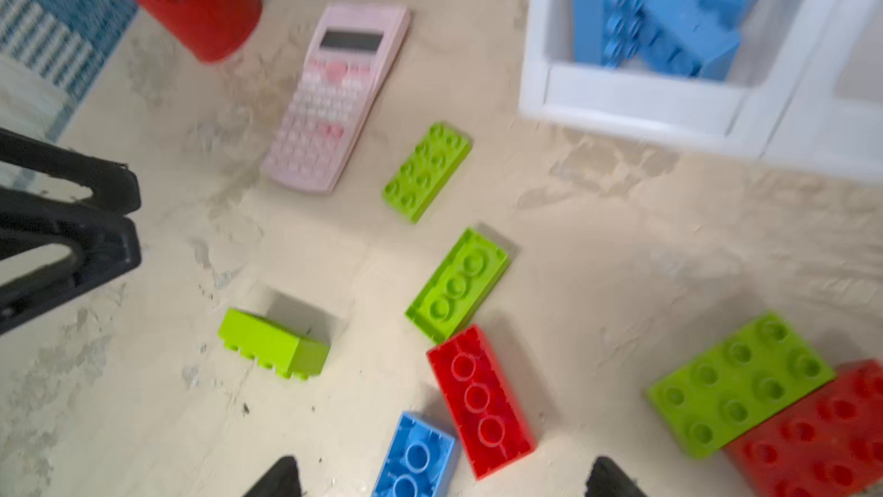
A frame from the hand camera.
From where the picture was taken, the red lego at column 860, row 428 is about 148mm away.
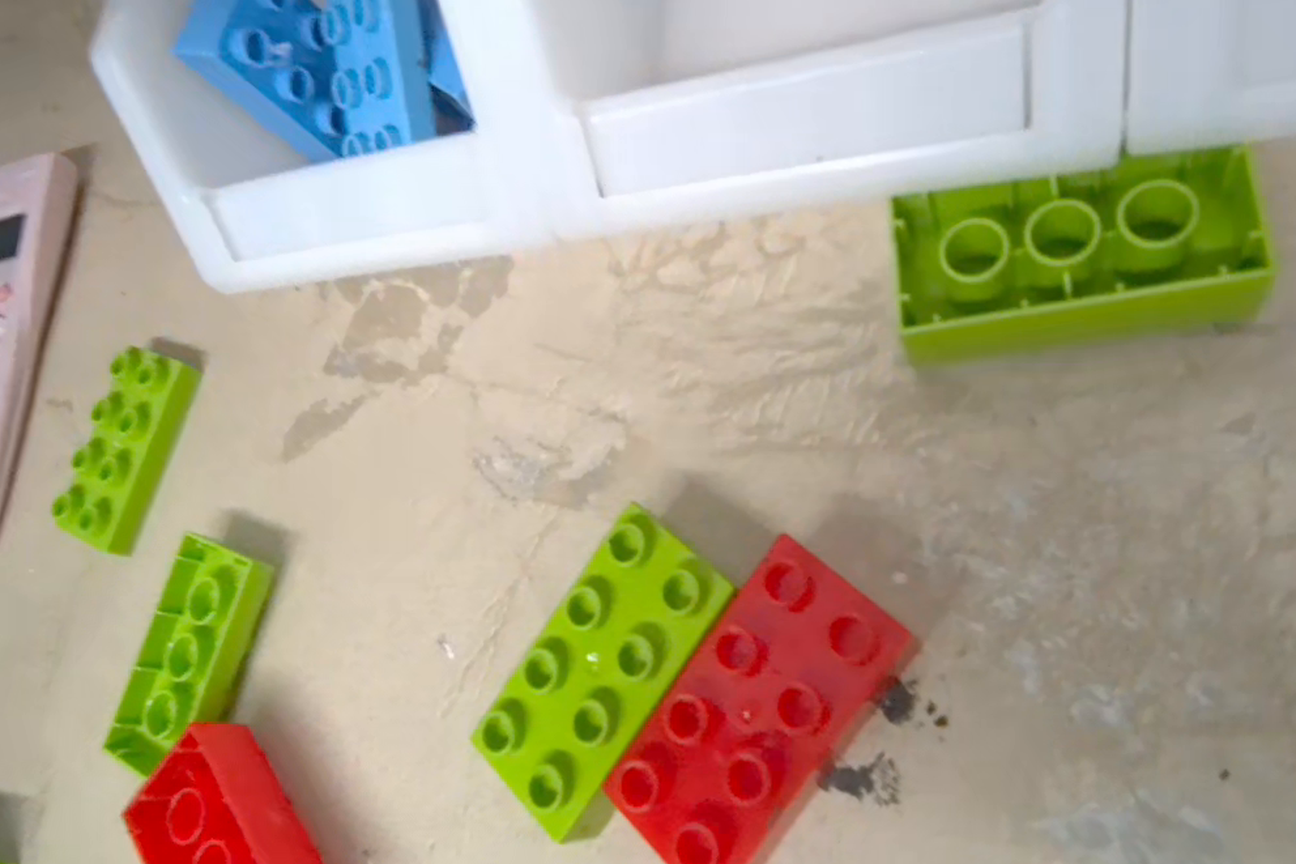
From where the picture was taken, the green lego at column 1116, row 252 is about 172mm away.
